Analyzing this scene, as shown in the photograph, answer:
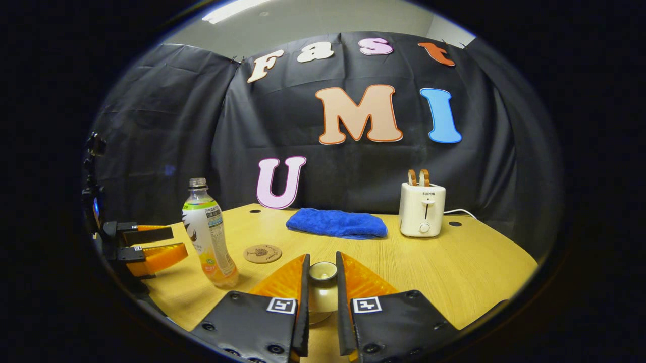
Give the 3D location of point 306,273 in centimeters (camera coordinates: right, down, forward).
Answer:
(-1.4, 7.7, 10.8)

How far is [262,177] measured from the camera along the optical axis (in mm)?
841

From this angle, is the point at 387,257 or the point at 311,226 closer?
the point at 387,257

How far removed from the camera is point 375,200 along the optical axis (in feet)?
2.245

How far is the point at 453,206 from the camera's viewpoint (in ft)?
1.767

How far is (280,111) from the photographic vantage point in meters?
0.781

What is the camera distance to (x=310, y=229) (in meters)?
0.493

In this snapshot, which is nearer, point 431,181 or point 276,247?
point 276,247

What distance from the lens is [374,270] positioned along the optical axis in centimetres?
27.4

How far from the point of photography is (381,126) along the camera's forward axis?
2.029 feet

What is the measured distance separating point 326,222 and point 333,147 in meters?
0.384

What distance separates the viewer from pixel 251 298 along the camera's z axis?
6.1 centimetres

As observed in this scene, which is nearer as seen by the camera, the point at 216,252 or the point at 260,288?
the point at 260,288

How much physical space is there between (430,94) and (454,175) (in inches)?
16.91

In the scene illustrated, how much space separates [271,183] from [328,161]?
33.1 cm

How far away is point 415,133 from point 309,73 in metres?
0.683

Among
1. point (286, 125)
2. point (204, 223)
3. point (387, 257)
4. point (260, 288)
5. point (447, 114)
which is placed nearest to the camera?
point (260, 288)

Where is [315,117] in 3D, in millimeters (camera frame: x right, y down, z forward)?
(-43, -372, 716)

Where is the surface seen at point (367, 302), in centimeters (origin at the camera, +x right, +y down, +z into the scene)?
(2.3, 7.1, 6.2)

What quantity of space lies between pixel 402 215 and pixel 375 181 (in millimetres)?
263

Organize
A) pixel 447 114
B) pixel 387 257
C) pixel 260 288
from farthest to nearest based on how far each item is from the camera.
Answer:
pixel 447 114
pixel 387 257
pixel 260 288

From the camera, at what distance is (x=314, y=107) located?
2.329ft

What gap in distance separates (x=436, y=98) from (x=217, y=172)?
4.661 feet
